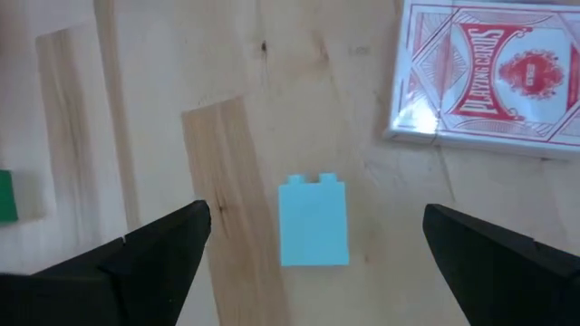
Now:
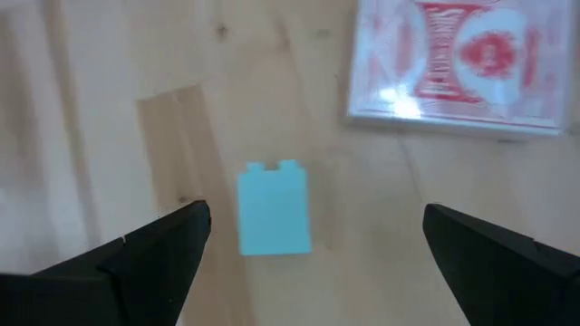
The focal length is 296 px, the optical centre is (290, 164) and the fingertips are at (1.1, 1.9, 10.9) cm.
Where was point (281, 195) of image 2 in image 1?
[322, 207]
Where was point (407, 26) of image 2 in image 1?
[448, 46]
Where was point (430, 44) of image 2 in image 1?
[471, 63]
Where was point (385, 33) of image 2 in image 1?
[426, 51]
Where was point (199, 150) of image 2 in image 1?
[241, 162]
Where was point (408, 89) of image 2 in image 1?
[448, 106]
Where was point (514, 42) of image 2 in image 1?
[558, 62]
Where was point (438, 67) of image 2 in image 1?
[478, 86]
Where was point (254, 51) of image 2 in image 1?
[294, 66]
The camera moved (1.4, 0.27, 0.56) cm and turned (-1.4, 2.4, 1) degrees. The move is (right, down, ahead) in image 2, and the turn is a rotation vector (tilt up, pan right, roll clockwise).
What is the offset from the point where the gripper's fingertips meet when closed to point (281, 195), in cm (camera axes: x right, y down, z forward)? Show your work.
Same point in image 1: (322, 207)
Lens distortion: small
With the camera's turn undone = (322, 207) rotated by (1.4, -2.4, -1) degrees = (310, 199)
Parallax in x = 310 - 281 = 29 px
Pixels from centre = 310 - 290 = 20 px
Depth = (focal length * move right - pixels from centre * move ahead) / parallax = (296 * 1.4 - 20 * 0.56) / 29 = (414.4 - 11.2) / 29 = 403.2 / 29 = 13.9 cm
Right of the camera = (x - centre x) * depth / focal length = (281 - 290) * 13.9 / 296 = -0.4 cm
Down from the camera = (y - centre y) * depth / focal length = (195 - 164) * 13.9 / 296 = 1.5 cm
Offset = (right, down, depth) - fingertips = (-0.4, 1.5, 13.9) - (1.1, 1.9, 10.9) = (-1.5, -0.4, 3.0) cm
Is that point where the fingertips would close? no
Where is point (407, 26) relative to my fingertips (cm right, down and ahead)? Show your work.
Same point in image 1: (448, 46)
Lens distortion: small
With the camera's turn undone = (448, 46) rotated by (1.4, -2.4, -1) degrees = (432, 38)
Parallax in x = 432 - 407 = 25 px
Pixels from centre = 432 - 290 = 142 px
Depth = (focal length * move right - pixels from centre * move ahead) / parallax = (296 * 1.4 - 142 * 0.56) / 25 = (414.4 - 79.52) / 25 = 334.88 / 25 = 13.4 cm
Right of the camera = (x - centre x) * depth / focal length = (407 - 290) * 13.4 / 296 = 5.3 cm
Down from the camera = (y - centre y) * depth / focal length = (26 - 164) * 13.4 / 296 = -6.2 cm
Offset = (right, down, depth) - fingertips = (5.3, -6.2, 13.4) - (1.1, 1.9, 10.9) = (4.2, -8.1, 2.5) cm
Is that point where the fingertips would close? no
